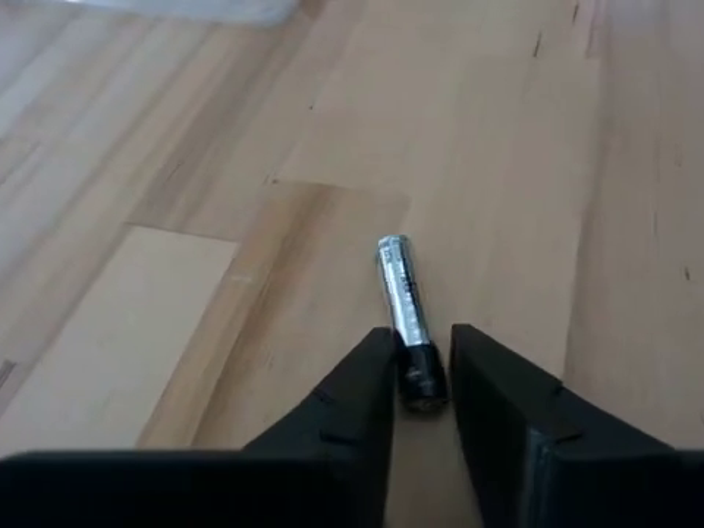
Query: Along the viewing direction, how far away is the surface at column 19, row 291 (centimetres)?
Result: 15.0 cm
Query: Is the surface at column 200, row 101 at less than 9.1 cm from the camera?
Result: Nope
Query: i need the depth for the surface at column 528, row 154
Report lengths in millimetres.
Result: 131 mm
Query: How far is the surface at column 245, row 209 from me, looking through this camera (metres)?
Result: 0.145 m
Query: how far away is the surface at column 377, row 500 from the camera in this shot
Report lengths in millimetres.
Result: 73 mm
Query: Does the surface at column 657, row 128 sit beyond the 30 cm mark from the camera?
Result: Nope
